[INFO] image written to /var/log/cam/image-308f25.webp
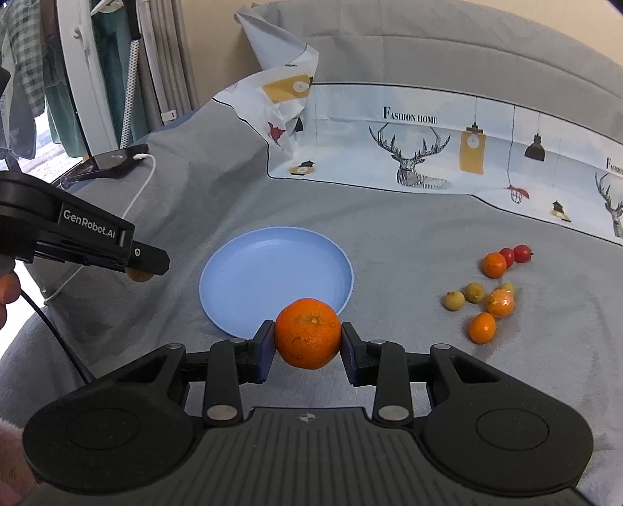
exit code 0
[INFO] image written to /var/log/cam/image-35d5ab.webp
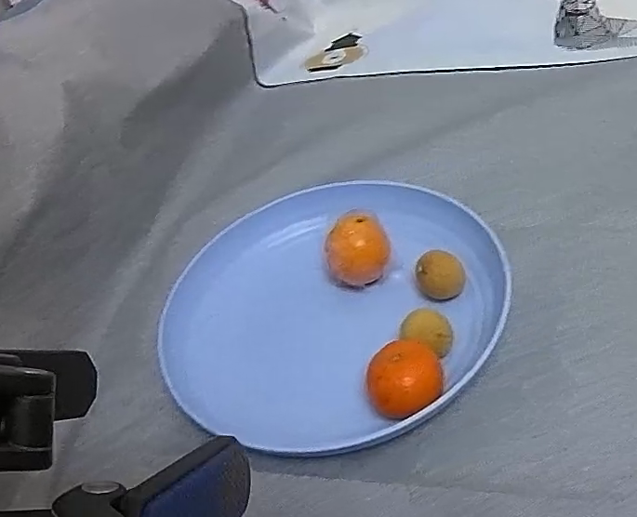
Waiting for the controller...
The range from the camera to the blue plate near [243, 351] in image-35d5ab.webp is 38.6 cm.
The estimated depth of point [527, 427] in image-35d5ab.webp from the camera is 30.7 cm.
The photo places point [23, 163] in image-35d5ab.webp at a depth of 39.5 cm.
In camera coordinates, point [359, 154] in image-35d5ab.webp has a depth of 50.0 cm.
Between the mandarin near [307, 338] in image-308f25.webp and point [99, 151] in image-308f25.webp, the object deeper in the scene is point [99, 151] in image-308f25.webp.
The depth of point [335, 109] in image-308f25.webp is 61.8 cm.
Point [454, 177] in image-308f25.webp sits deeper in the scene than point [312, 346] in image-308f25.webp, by 44.3 cm.
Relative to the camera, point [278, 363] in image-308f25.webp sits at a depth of 29.6 cm.
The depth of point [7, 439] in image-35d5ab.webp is 13.9 cm.
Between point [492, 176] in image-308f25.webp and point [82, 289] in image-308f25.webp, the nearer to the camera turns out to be point [82, 289] in image-308f25.webp.
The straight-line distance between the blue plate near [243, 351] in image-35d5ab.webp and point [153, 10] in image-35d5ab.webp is 28.8 cm.
